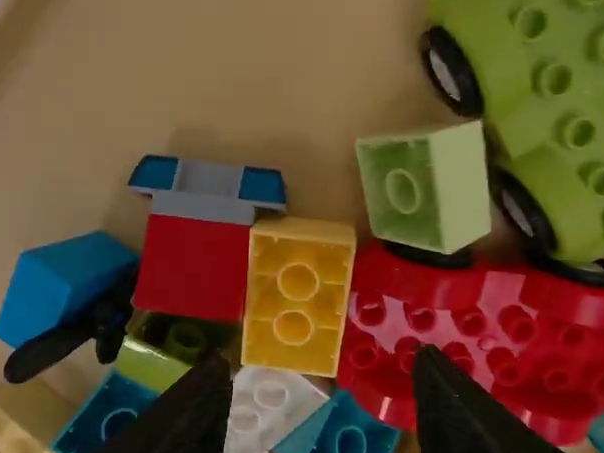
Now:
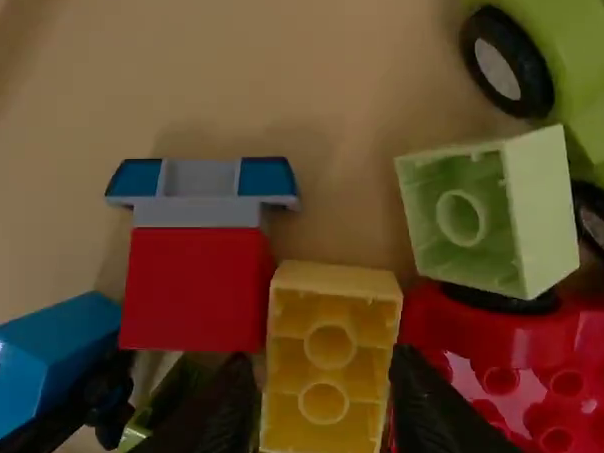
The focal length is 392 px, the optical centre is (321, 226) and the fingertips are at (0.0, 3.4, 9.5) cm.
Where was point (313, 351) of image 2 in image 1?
[285, 286]
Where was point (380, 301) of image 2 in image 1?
[338, 246]
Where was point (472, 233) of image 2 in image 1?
[411, 204]
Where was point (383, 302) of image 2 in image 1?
[340, 246]
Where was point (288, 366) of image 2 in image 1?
[264, 299]
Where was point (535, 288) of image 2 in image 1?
[452, 247]
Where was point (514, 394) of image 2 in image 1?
[433, 330]
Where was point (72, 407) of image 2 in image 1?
[82, 323]
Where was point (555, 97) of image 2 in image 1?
[483, 102]
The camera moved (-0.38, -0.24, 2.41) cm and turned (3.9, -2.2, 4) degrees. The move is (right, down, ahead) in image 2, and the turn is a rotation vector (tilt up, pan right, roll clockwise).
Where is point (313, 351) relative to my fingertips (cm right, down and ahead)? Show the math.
Match in image 1: (285, 286)
Lens distortion: small
With the camera's turn undone = (285, 286) rotated by (-3.9, 2.2, -4) degrees = (305, 315)
Shift in y = 315 − 351 = -36 px
Pixels from centre = 315 − 226 = 89 px
Depth = (focal length × move down − pixels from centre × move ahead) ÷ shift = (392 × (-0.24) − 89 × 2.41) ÷ (-36) = (-94.08 − 214.49) ÷ (-36) = -308.57 ÷ (-36) = 8.6 cm
Right of the camera = (x − centre x) × depth ÷ focal length = (313 − 321) × 8.6 ÷ 392 = -0.2 cm
Down from the camera = (y − centre y) × depth ÷ focal length = (351 − 226) × 8.6 ÷ 392 = 2.7 cm
Offset = (right, down, depth) − fingertips = (-0.2, 2.7, 8.6) − (0.0, 3.4, 9.5) = (-0.2, -0.7, -0.9) cm
Would closing now pinch that exact spot? maybe
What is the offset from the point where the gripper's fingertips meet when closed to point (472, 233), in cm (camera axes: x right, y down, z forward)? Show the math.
Match in image 1: (411, 204)
Lens distortion: small
With the camera's turn undone = (411, 204) rotated by (-3.9, 2.2, -4) degrees = (426, 224)
Shift in x = 426 − 472 = -46 px
Pixels from centre = 426 − 321 = 105 px
Depth = (focal length × move right − pixels from centre × move ahead) ÷ shift = (392 × (-0.38) − 105 × 2.41) ÷ (-46) = (-148.96 − 253.05) ÷ (-46) = -402.01 ÷ (-46) = 8.7 cm
Right of the camera = (x − centre x) × depth ÷ focal length = (472 − 321) × 8.7 ÷ 392 = 3.4 cm
Down from the camera = (y − centre y) × depth ÷ focal length = (233 − 226) × 8.7 ÷ 392 = 0.2 cm
Offset = (right, down, depth) − fingertips = (3.4, 0.2, 8.7) − (0.0, 3.4, 9.5) = (3.4, -3.2, -0.8) cm
Would closing now pinch that exact spot? no
